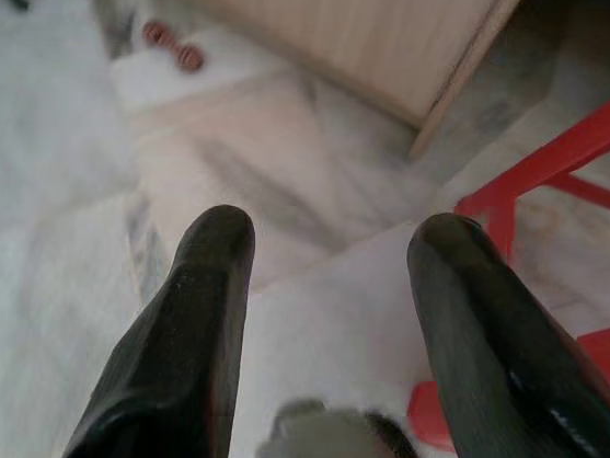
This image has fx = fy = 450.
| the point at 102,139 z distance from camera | 0.64 meters |
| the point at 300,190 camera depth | 0.64 meters |
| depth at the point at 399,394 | 0.54 meters |
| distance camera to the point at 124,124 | 0.65 meters |
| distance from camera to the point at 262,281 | 0.58 meters |
